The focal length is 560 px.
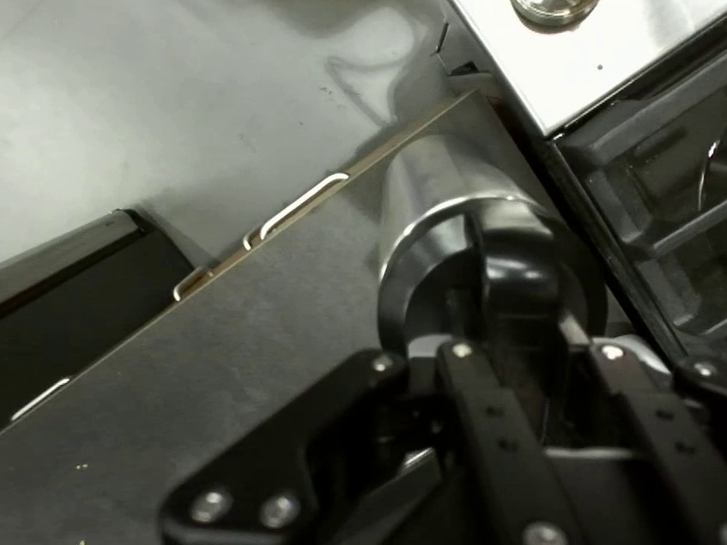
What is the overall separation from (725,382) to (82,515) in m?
0.55

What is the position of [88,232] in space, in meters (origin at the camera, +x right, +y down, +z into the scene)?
(-0.545, -0.080, 1.161)

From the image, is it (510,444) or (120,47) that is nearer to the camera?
(510,444)

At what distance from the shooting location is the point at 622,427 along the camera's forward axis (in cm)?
9.6

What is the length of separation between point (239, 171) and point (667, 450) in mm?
1295

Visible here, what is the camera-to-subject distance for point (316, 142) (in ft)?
4.16

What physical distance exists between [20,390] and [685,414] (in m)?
0.89

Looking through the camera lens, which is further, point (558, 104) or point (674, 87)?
point (558, 104)

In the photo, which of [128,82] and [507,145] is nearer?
[507,145]

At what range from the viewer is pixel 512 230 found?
15.5cm

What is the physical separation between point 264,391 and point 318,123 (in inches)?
36.05

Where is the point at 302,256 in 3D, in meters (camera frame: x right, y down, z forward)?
(-0.043, -0.011, 0.407)

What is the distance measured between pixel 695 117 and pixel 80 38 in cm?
130.6

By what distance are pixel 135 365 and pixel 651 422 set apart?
430 mm

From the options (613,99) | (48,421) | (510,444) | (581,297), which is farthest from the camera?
(48,421)

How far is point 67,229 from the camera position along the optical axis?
1.41 m

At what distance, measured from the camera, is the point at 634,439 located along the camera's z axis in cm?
9.0

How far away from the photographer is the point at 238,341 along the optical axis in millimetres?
436

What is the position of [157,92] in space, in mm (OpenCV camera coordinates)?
(-455, -400, 1278)

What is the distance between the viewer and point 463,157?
252 millimetres

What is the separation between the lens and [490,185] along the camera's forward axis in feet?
0.64

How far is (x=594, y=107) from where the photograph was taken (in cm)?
27.5

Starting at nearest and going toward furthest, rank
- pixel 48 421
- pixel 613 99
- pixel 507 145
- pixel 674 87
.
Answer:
pixel 674 87, pixel 613 99, pixel 507 145, pixel 48 421
